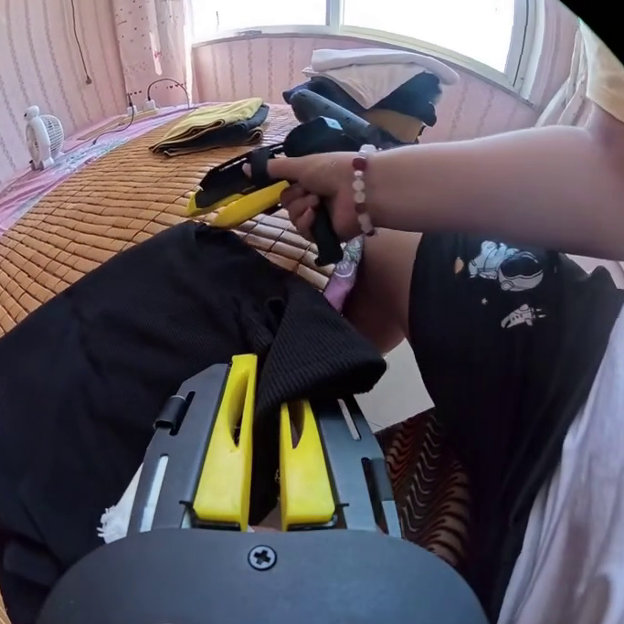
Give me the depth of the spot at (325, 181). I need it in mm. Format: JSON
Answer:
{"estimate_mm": 200}
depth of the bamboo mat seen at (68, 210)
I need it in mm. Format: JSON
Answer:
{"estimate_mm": 354}
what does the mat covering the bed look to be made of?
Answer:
It looks like small bamboo or wooden tiles joined together.
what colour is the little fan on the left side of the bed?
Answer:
white
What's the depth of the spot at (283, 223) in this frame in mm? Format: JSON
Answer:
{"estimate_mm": 327}
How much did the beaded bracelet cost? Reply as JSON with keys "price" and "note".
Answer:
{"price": null, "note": "can't tell the price from a photo"}
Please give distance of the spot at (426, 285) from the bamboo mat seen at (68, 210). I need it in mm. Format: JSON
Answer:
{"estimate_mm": 632}
